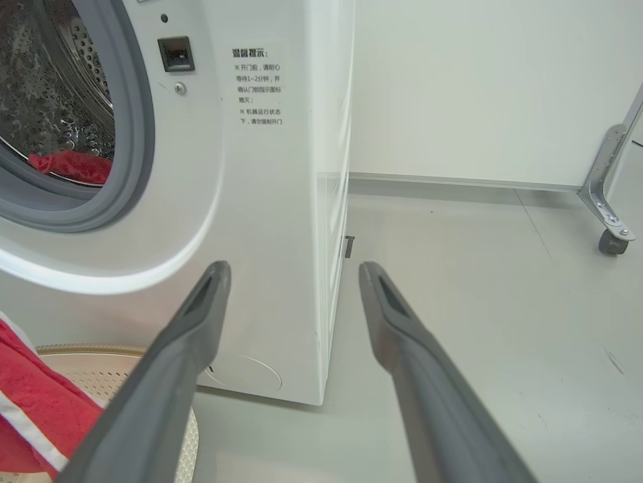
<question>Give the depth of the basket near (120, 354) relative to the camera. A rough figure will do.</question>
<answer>39cm</answer>
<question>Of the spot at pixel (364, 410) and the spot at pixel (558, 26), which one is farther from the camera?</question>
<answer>the spot at pixel (558, 26)</answer>
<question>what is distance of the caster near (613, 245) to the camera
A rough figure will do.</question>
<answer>74cm</answer>
